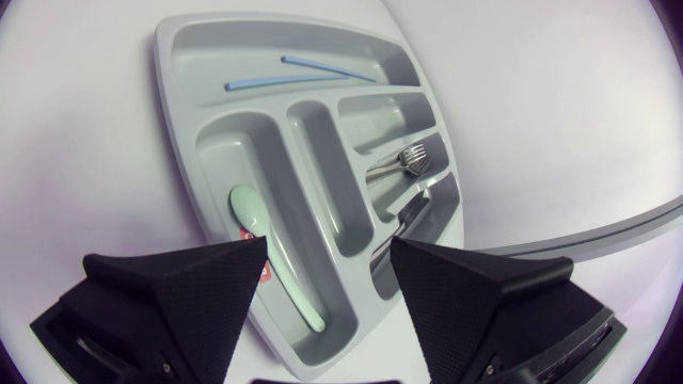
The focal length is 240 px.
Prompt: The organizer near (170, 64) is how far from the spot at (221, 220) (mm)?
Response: Roughly 103mm

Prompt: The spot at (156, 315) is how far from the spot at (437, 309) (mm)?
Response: Roughly 81mm

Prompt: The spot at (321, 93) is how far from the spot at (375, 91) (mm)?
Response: Roughly 77mm

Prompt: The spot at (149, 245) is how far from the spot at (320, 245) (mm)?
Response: Roughly 117mm

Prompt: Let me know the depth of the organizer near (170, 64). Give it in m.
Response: Roughly 0.114m

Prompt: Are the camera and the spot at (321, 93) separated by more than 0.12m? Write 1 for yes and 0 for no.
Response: 1

